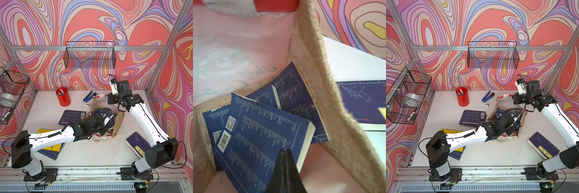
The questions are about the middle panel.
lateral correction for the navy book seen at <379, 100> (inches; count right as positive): +9.3
